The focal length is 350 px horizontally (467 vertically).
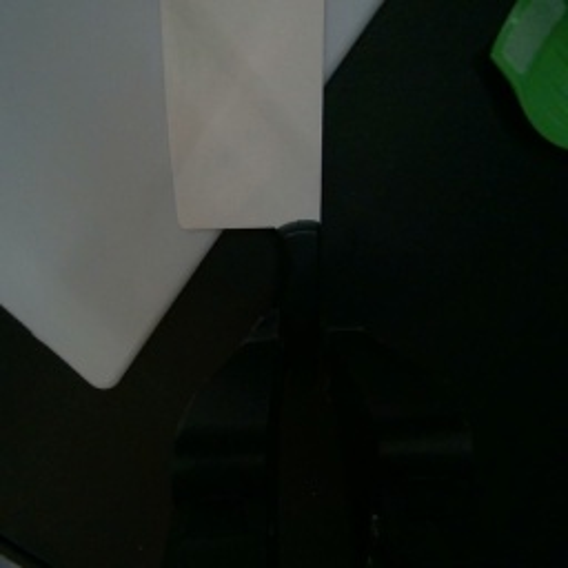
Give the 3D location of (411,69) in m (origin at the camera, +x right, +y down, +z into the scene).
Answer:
(0.042, -0.053, 0.116)

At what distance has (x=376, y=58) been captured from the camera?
0.376 feet

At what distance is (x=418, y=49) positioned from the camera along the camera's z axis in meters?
0.115

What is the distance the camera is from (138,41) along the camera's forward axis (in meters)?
0.116

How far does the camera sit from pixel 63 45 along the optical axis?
0.116 metres

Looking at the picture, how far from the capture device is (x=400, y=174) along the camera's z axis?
0.403 ft

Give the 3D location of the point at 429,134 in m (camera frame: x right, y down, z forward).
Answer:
(0.050, -0.039, 0.120)

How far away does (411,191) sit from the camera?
124mm

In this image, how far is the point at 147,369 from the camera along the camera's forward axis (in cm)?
14.6

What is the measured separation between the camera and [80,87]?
0.391 ft

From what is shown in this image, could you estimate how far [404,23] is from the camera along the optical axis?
11.3 centimetres

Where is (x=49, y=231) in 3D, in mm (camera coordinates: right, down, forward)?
(-89, -14, 130)
